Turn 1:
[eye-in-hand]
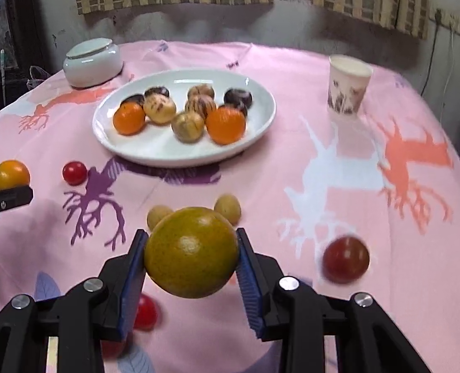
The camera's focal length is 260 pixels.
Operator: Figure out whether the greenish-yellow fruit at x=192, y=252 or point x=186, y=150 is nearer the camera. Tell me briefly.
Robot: The greenish-yellow fruit at x=192, y=252 is closer to the camera.
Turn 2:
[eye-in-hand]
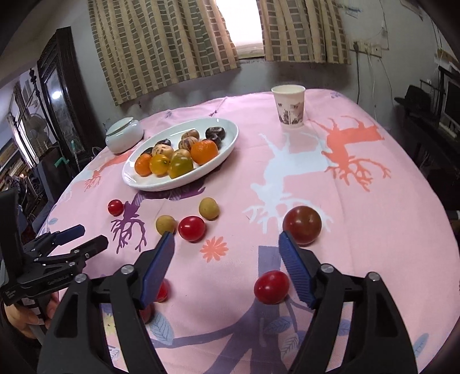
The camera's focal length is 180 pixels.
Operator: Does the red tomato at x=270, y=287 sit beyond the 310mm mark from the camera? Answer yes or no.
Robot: No
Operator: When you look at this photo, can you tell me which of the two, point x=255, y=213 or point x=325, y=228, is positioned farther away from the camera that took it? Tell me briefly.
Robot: I think point x=255, y=213.
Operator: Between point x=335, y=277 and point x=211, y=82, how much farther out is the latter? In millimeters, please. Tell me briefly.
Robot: Depth difference is 881mm.
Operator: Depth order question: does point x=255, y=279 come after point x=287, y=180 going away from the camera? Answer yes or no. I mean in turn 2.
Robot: No
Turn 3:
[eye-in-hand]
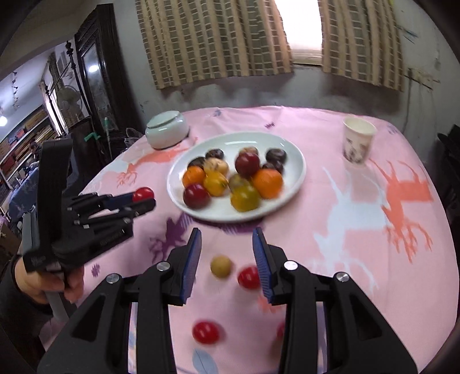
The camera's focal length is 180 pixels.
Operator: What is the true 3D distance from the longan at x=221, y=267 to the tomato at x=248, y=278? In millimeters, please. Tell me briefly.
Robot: Roughly 37mm.
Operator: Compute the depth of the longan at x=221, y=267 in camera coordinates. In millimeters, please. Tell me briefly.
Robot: I'd say 194mm.
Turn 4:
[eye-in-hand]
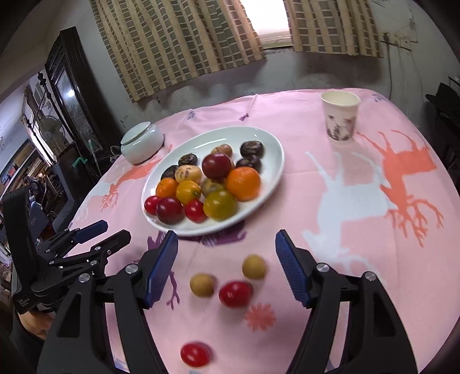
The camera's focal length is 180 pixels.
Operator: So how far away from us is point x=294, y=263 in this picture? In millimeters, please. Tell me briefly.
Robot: About 83mm.
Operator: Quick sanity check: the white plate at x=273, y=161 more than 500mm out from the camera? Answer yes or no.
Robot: No
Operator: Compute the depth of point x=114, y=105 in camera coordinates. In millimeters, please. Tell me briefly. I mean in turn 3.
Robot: Around 1113mm.
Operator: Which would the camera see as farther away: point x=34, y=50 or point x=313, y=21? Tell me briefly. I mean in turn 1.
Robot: Probably point x=34, y=50.
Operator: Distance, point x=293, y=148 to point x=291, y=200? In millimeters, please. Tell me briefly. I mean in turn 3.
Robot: I get 115mm.
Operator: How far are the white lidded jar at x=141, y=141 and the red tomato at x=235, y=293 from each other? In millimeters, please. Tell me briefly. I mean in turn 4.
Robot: Roughly 438mm in a straight line.
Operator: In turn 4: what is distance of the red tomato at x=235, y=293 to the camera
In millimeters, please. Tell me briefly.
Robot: Roughly 149mm from the viewpoint.
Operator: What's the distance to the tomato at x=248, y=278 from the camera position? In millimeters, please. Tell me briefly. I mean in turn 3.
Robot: Approximately 175mm.
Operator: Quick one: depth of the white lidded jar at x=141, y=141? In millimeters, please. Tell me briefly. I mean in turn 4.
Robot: I'd estimate 433mm.
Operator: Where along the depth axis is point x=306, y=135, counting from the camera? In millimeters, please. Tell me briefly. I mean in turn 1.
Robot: Its depth is about 336mm.
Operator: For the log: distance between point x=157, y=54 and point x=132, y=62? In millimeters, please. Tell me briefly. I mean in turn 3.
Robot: About 354mm.
